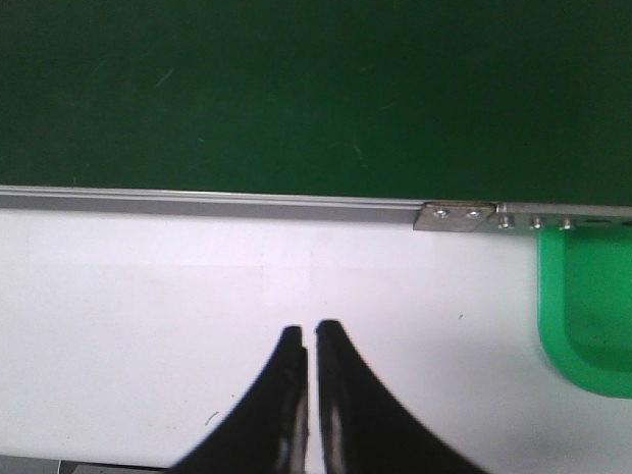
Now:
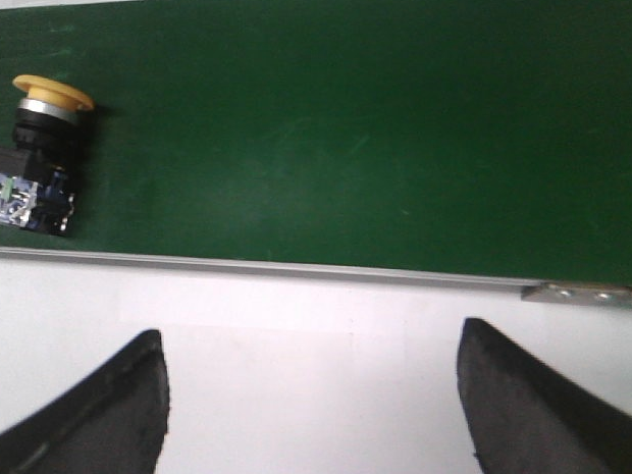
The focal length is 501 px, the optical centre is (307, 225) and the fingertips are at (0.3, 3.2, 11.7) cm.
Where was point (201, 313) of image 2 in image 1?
[113, 253]
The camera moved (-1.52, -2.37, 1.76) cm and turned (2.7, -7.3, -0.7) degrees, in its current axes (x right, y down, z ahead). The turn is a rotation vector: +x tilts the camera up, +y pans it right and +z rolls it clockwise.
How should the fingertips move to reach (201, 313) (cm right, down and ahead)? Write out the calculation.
In image 1: (113, 253)
Lens distortion: small
Without the rotation = (113, 253) rotated by (-2.7, 7.3, 0.7) degrees = (182, 273)
Disparity in y = 273 - 313 = -40 px
Pixels from centre = 273 - 225 = 48 px
Depth = (focal length * move down - pixels from centre * move ahead) / disparity = (501 * (-2.37) - 48 * 1.76) / (-40) = (-1187.37 - 84.48) / (-40) = -1271.85 / (-40) = 31.8 cm
Right of the camera = (x - centre x) * depth / focal length = (201 - 307) * 31.8 / 501 = -6.7 cm
Down from the camera = (y - centre y) * depth / focal length = (313 - 225) * 31.8 / 501 = 5.6 cm
From the fingertips = (right, down, depth) - fingertips = (-6.7, 5.6, 31.8) - (0.3, 3.2, 11.7) = (-7.0, 2.4, 20.1) cm
Would closing now pinch that exact spot? no
